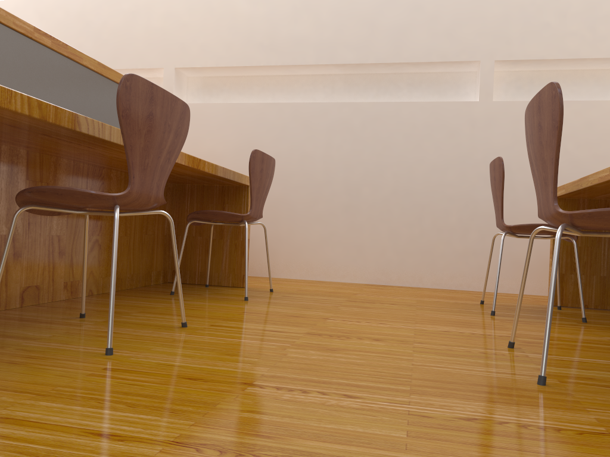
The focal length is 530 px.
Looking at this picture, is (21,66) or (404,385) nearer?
(404,385)

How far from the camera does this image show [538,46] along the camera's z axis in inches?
130

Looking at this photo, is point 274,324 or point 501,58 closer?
point 274,324

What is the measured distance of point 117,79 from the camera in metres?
2.46

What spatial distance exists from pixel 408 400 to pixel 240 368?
0.38 metres

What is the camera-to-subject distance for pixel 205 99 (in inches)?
157

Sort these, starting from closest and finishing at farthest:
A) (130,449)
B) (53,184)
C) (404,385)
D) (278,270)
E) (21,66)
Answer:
(130,449) → (404,385) → (21,66) → (53,184) → (278,270)

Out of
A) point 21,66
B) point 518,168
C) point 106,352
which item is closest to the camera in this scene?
point 106,352

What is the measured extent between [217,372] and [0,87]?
79 cm

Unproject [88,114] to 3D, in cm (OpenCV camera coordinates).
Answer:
(-93, -49, 227)

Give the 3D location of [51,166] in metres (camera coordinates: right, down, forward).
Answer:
(-0.96, -0.23, 2.00)

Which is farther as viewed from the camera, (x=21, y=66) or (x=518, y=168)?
(x=518, y=168)

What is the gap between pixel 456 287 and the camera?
11.0 ft

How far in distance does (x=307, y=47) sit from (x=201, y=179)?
58.6 inches

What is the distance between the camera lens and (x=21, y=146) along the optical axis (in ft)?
5.85

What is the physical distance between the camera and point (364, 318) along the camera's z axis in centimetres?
201

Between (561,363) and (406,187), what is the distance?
2147mm

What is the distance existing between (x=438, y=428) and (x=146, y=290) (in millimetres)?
1965

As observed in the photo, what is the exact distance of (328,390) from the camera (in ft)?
3.44

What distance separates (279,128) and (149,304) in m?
1.89

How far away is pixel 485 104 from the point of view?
3353 millimetres

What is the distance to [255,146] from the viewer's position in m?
3.67

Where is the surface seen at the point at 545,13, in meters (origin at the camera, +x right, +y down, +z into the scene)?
(1.50, -1.34, 3.29)
